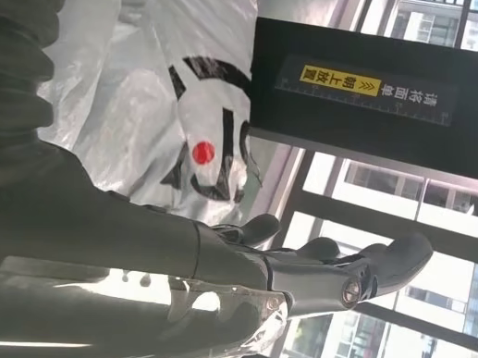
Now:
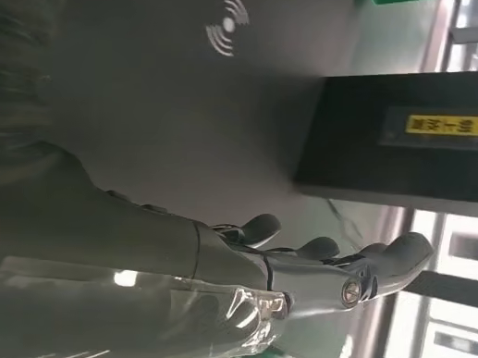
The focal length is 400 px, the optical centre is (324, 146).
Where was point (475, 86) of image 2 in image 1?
[362, 48]
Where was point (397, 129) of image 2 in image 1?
[292, 76]
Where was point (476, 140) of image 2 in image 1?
[356, 96]
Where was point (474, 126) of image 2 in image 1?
[356, 83]
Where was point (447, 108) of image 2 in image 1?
[336, 64]
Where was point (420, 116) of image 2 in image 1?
[313, 67]
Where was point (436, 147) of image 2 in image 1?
[322, 98]
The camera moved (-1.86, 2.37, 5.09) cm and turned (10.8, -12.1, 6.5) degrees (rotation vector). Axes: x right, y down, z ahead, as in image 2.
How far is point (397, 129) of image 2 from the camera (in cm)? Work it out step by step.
Same point in image 1: (292, 76)
Lens distortion: small
Corrected for the turn = (292, 76) rotated by (-10.8, 12.1, -6.5) degrees = (373, 151)
Parallax in x = 373 - 397 = -24 px
Pixels from centre = 373 - 324 = 49 px
Depth = (focal length · move right - pixels from centre · move ahead) / parallax = (400 · (-1.86) - 49 · 5.09) / (-24) = (-744 - 249.41) / (-24) = -993.41 / (-24) = 41.4 cm
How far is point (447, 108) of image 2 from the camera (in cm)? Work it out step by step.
Same point in image 1: (336, 64)
Lens distortion: small
Corrected for the turn = (336, 64) rotated by (-10.8, 12.1, -6.5) degrees = (416, 134)
Parallax in x = 416 - 447 = -31 px
Pixels from centre = 416 - 324 = 92 px
Depth = (focal length · move right - pixels from centre · move ahead) / parallax = (400 · (-1.86) - 92 · 5.09) / (-31) = (-744 - 468.28) / (-31) = -1212.28 / (-31) = 39.1 cm
